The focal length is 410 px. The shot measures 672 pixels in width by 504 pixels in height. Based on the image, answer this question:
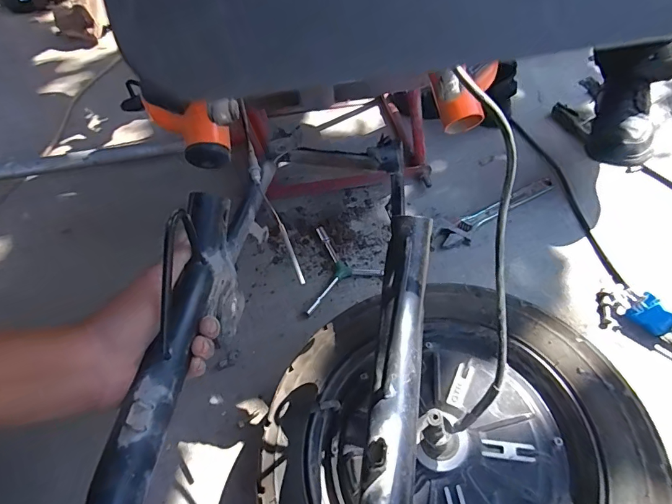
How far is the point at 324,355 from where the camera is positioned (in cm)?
47.6

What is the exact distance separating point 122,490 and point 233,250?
0.786 feet

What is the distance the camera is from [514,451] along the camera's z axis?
0.365 metres

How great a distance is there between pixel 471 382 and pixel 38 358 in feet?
1.217

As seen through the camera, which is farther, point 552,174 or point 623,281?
point 552,174

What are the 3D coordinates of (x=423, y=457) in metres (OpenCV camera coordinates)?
(0.079, 0.186, 0.371)

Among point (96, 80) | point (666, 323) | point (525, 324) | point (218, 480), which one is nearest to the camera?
point (525, 324)

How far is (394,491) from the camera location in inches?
10.63

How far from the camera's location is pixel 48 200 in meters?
0.784

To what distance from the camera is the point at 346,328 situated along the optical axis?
48.7 cm

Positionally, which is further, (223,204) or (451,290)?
(451,290)

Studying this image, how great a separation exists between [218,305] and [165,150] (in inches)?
19.68

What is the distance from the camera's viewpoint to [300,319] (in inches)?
24.70

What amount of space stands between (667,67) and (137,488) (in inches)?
36.02

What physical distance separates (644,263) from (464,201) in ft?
1.008

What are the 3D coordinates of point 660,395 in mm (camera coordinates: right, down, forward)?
(440, 196, 554)

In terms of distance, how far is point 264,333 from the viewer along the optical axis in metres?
0.616

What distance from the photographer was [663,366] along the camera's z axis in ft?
1.887

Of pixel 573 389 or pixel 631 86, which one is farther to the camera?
pixel 631 86

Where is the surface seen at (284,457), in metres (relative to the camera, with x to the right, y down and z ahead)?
(-0.052, 0.207, 0.414)

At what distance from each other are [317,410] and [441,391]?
0.430 feet

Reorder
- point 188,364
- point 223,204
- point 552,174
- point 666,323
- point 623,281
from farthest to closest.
point 552,174 → point 623,281 → point 666,323 → point 223,204 → point 188,364

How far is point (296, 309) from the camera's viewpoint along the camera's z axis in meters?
0.637
